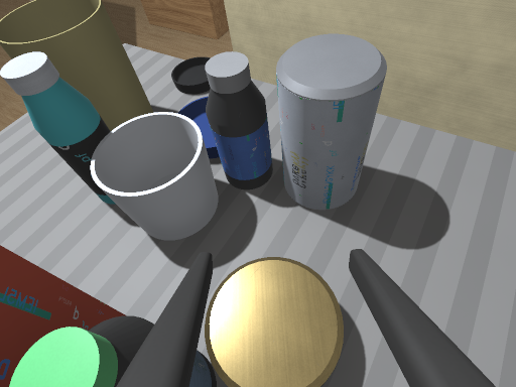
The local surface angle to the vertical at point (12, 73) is 89°.
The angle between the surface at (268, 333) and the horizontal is 0°.
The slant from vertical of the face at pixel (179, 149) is 3°.
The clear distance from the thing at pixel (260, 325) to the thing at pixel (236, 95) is 8.3cm.
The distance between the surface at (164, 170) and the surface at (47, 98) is 11.3cm.
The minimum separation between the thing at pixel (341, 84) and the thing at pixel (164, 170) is 5.8cm.
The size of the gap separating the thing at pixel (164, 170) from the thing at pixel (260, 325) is 6.1cm.
